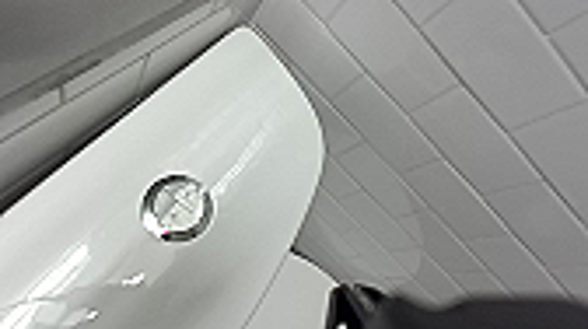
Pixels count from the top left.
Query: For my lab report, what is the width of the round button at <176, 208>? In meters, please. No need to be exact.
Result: 0.06
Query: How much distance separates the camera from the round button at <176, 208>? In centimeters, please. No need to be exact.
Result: 27
